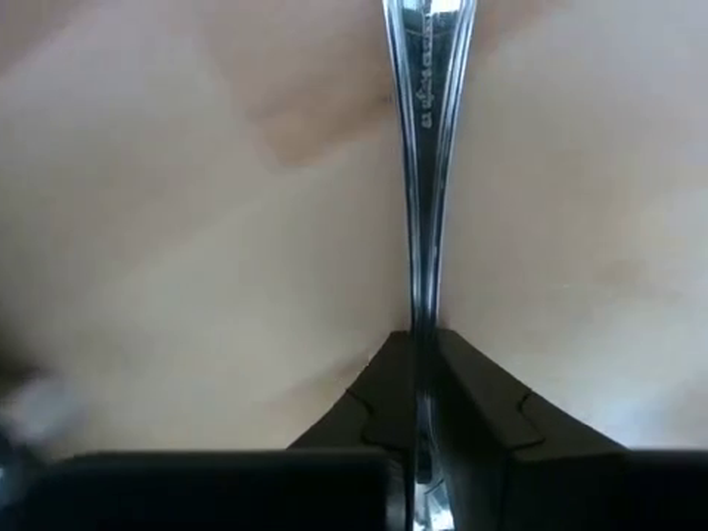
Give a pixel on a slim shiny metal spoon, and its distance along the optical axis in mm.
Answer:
(421, 164), 94 mm

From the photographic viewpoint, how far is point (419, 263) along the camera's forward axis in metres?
0.102

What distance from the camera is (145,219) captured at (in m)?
0.103

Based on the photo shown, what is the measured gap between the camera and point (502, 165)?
0.094 m

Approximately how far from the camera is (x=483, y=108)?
9.0cm

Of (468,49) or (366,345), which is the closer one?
(468,49)

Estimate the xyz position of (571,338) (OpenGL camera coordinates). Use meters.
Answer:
(0.050, -0.017, -0.107)

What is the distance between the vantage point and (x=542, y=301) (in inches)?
4.10

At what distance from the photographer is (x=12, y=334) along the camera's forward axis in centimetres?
11.7

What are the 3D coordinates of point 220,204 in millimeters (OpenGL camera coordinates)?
(-27, 13, -101)

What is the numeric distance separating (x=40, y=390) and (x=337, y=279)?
0.078m

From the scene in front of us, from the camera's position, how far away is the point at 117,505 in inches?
1.44

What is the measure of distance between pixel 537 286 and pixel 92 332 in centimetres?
10.3

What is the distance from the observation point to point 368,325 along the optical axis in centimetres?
10.9

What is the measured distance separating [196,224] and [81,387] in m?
0.055

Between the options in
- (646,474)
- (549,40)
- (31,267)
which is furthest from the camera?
(31,267)

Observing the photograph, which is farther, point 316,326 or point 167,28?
point 316,326

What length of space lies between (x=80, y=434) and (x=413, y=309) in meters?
0.094
